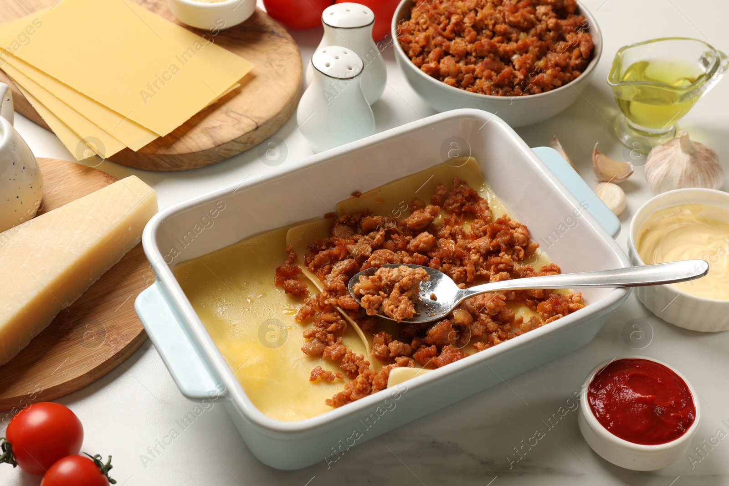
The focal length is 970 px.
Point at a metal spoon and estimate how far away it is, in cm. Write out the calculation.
Position in the image: (556, 280)
Edges: (354, 298), (707, 269)
Span in pixels = √((707 − 354)² + (298 − 269)²) = 354 px
Physical span ≈ 20.2 cm
Distance = focal length × physical span / span in pixels = 970 × 20.2 / 354 = 55.4 cm
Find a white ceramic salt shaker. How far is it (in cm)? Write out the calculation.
Position in the image: (335, 100)
Edges: (331, 148), (338, 46)
Span in pixels = √((338 − 331)² + (148 − 46)²) = 102 px
Physical span ≈ 7.1 cm
Distance = focal length × physical span / span in pixels = 970 × 7.1 / 102 = 67.5 cm
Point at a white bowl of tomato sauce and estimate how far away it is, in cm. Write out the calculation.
Position in the image: (639, 412)
Edges: (583, 386), (691, 437)
Span in pixels = √((691 − 583)² + (437 − 386)²) = 119 px
Physical span ≈ 6.6 cm
Distance = focal length × physical span / span in pixels = 970 × 6.6 / 119 = 53.8 cm
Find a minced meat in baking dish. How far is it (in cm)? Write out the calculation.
Position in the image: (430, 245)
Edges: (297, 314), (555, 264)
Span in pixels = √((555 − 297)² + (314 − 264)²) = 263 px
Physical span ≈ 16.4 cm
Distance = focal length × physical span / span in pixels = 970 × 16.4 / 263 = 60.5 cm
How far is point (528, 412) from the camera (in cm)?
57.5
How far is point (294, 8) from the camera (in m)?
0.771
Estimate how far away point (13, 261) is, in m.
0.597
